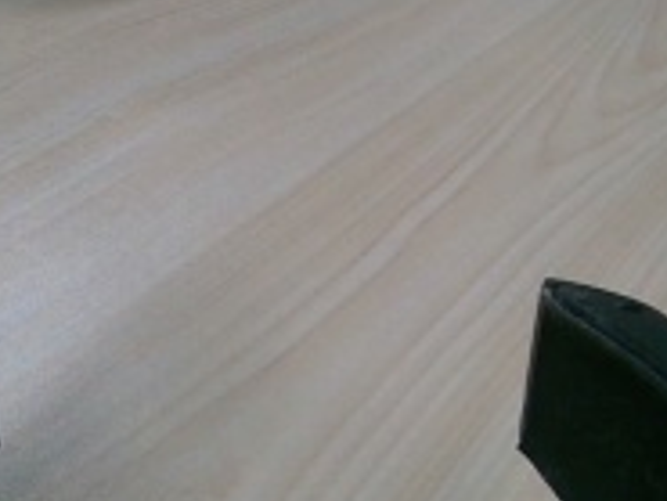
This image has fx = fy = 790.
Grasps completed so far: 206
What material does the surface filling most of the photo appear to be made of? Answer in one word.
Wood
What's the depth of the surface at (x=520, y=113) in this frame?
about 24.7 cm
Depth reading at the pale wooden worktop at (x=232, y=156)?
about 18.4 cm
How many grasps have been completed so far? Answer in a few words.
206 grasps
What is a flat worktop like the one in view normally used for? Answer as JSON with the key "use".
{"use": "placing and working on things"}
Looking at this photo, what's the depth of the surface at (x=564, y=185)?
about 23.8 cm
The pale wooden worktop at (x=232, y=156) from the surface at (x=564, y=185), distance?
about 10.3 cm
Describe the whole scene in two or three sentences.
A pale surface with a wood-grain pattern running diagonally fills most of the view. A dark, almost black object with a pointed corner juts in at the lower right, and it may be part of the gripper. The rest of the surface looks bare, with a soft sheen of light on the left.
